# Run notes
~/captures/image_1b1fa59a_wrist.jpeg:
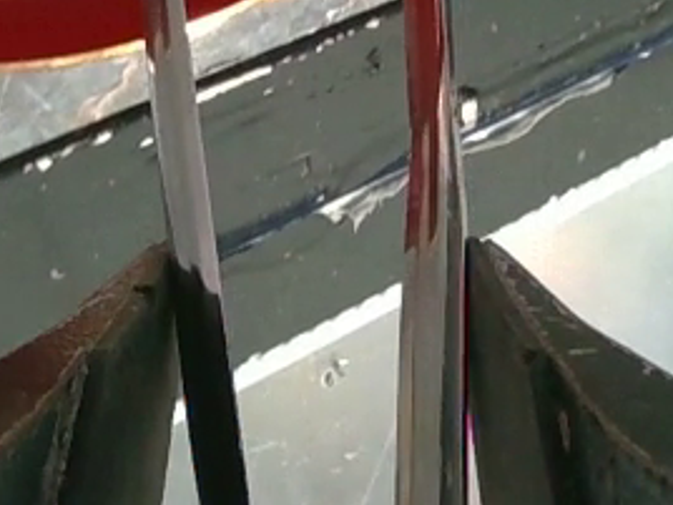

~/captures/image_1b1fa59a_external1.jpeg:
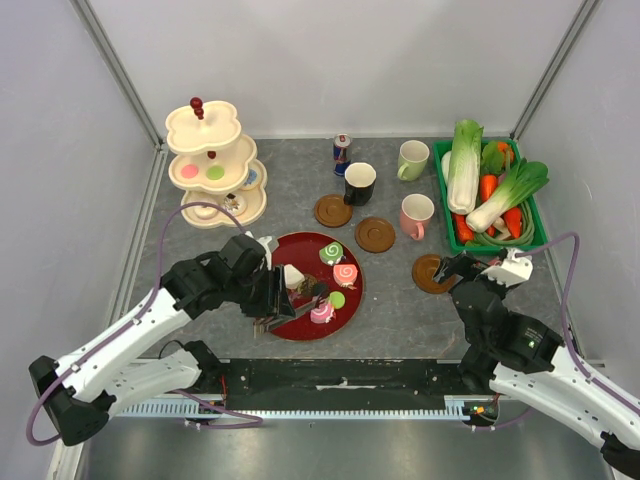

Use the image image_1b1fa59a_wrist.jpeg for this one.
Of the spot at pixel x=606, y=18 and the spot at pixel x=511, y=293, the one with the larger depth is the spot at pixel x=606, y=18.
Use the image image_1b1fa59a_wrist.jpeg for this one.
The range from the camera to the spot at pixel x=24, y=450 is 3.0 in.
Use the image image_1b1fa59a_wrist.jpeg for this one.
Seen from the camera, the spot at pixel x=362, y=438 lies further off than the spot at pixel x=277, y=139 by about 4.4 in.
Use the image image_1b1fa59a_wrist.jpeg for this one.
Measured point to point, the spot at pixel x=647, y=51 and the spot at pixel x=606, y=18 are 1.2 in apart.
